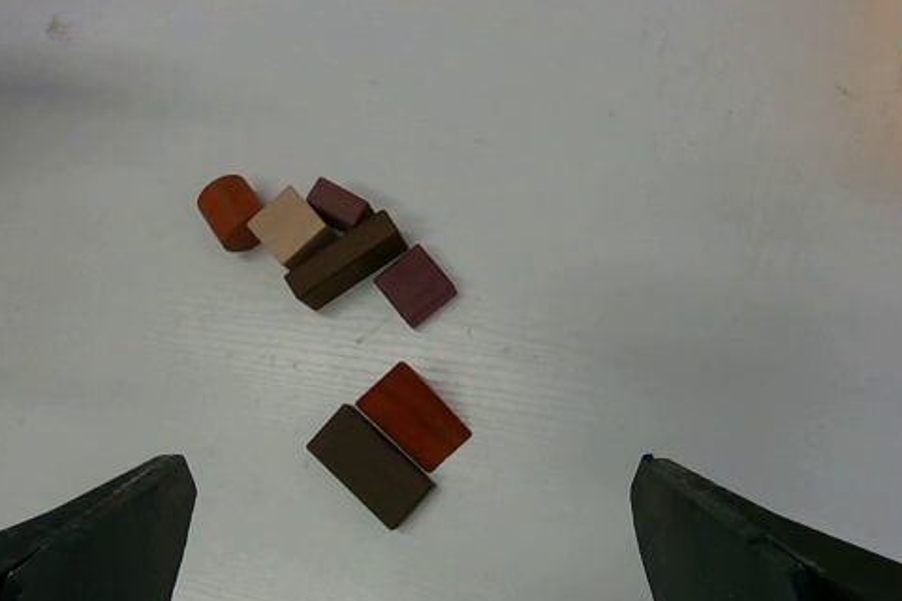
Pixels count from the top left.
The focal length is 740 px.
1. Dragging the mouse pointer from the reddish slab at (414,416) to the red cylinder at (228,213) in this image, which way would it move, left or right?
Left.
2. Would a line sliding down from the top of the photo reach the tan cube at (288,224) before the reddish slab at (414,416)?
Yes.
3. After rotating the image 360 degrees, is the red cylinder at (228,213) on the left or right of the dark slab at (369,466)?
Left.
4. To crop the reddish slab at (414,416) out of the photo while keeping the tan cube at (288,224), which edge should you trim from: bottom or top?
Bottom.
5. Does a band rising from the image's bottom edge touch the dark slab at (369,466) before it touches the red cylinder at (228,213)?
Yes.
